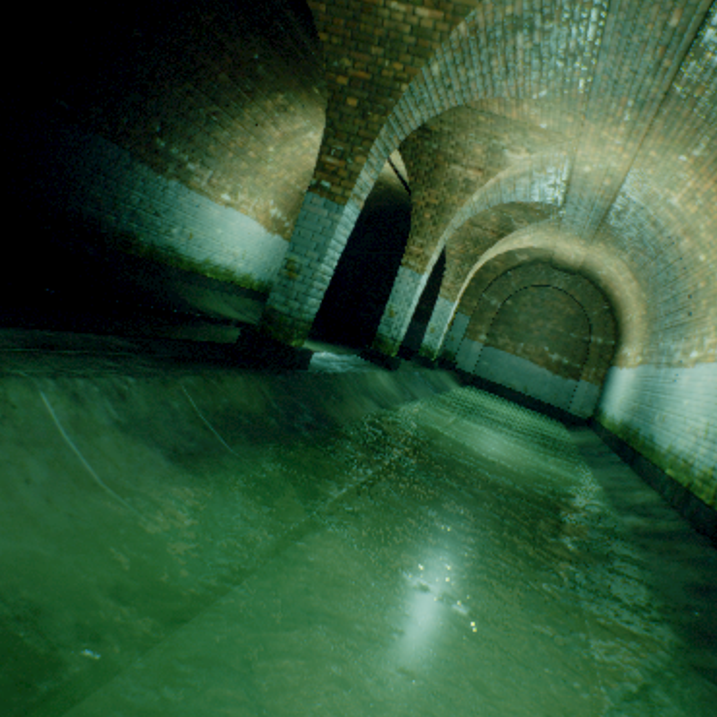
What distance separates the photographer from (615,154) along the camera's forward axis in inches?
335

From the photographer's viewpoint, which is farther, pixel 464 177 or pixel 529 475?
pixel 464 177

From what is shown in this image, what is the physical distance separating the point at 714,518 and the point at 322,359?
4939 millimetres

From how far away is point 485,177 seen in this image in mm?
10255

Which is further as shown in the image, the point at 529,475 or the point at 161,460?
the point at 529,475

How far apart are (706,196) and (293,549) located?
24.0 feet

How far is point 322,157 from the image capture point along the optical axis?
640 cm

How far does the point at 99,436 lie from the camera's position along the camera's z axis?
3.22 metres

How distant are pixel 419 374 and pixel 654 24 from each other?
352 inches

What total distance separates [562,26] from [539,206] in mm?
7806

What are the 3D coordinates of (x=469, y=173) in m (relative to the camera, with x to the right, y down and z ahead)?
(1.94, -3.25, 10.34)

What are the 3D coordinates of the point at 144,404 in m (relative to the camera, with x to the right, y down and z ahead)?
(-1.25, 0.23, 3.75)

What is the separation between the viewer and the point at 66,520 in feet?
8.50

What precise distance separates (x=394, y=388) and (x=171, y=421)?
6506 millimetres

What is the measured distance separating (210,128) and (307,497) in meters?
9.54

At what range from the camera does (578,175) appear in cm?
1001

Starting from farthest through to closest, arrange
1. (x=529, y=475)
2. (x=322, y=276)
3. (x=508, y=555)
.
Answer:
1. (x=529, y=475)
2. (x=322, y=276)
3. (x=508, y=555)

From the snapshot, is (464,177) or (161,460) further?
(464,177)

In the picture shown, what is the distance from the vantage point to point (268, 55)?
32.7 ft

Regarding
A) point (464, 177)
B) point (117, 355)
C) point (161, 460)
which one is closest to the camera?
point (161, 460)

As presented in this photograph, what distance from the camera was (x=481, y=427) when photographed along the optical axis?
40.6ft

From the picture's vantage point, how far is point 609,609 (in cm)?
421

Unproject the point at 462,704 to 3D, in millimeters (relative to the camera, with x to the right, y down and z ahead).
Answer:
(434, 1391, 2783)
